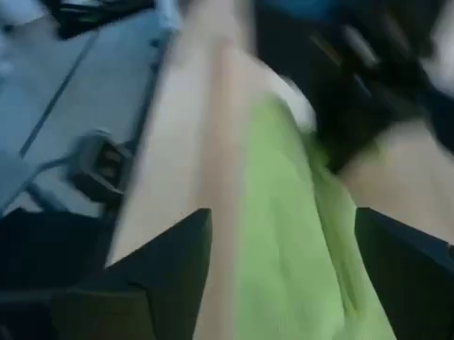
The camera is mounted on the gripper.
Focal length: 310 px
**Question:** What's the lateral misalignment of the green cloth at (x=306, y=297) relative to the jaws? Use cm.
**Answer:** right: 1.4

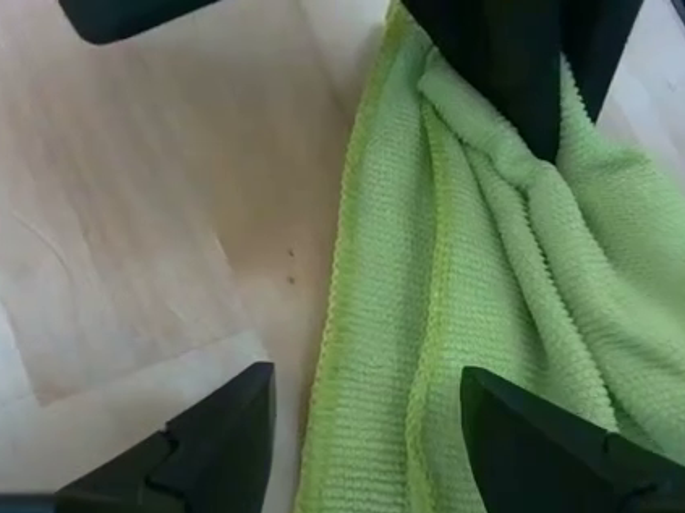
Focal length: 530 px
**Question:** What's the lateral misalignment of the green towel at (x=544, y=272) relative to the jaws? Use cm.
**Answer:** right: 4.5

